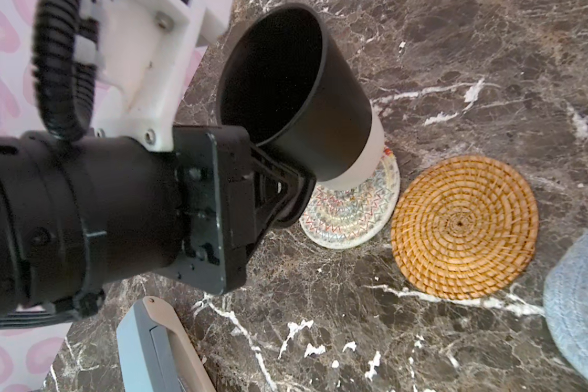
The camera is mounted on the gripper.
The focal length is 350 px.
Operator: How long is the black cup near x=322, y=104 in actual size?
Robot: 0.104 meters
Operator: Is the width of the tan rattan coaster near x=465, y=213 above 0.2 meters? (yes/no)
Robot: no
